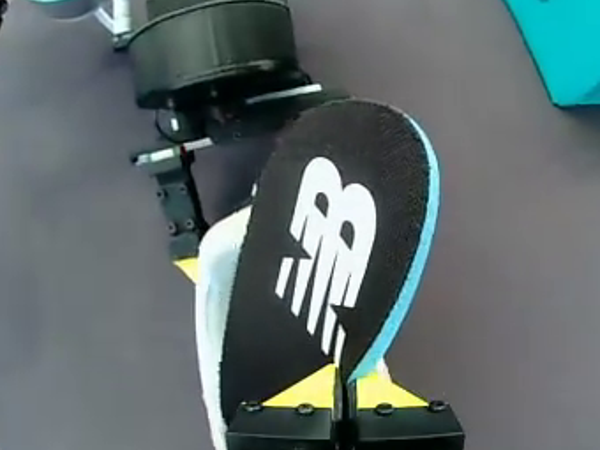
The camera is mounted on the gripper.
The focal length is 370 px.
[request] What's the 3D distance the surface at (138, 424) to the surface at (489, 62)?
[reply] Approx. 42.3cm
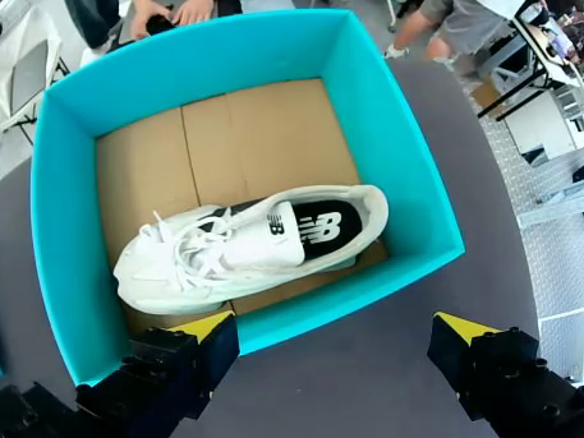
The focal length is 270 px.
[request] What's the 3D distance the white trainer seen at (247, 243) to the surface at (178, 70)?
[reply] Approx. 22.2cm
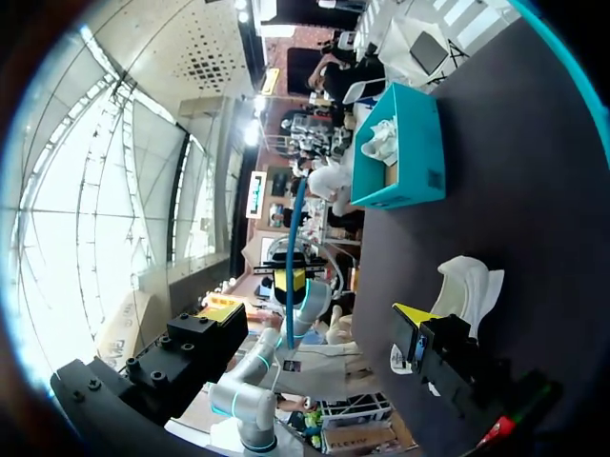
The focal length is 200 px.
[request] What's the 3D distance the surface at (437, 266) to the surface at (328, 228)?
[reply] Approx. 240.1cm
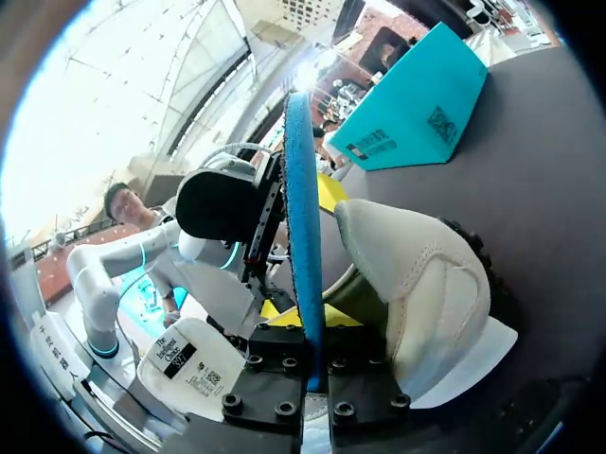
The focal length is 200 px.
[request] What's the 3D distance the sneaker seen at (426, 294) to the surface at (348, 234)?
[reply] Approx. 3.6cm
